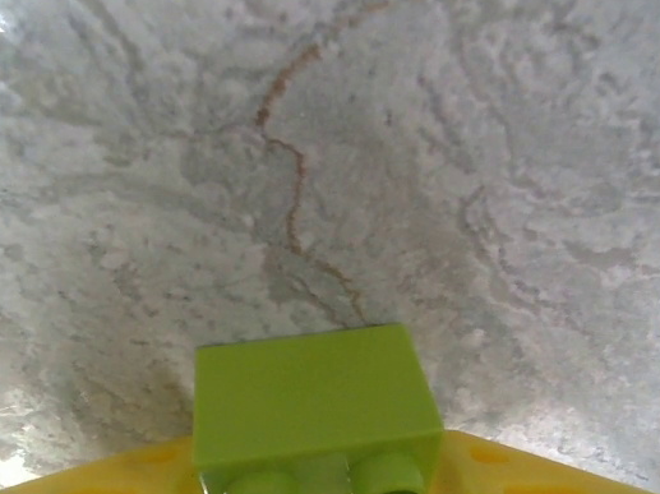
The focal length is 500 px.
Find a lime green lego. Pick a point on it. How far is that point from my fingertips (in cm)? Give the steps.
Where the fingertips would meet: pixel (319, 457), depth ≈ 9.3 cm
Lime green lego: pixel (319, 430), depth ≈ 6.5 cm
Forward = object depth - fingertip depth = 6.5 - 9.3 = -2.8 cm
Right of the fingertips ≈ 0.0 cm
Down from the fingertips ≈ -1.4 cm
Straight-line distance = sqrt(forward^2 + right^2 + down^2) = sqrt((-2.8)^2 + 0.0^2 + (-1.4)^2) = 3.1 cm
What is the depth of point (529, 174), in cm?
6.2
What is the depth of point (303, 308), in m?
0.072
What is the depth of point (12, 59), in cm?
4.6
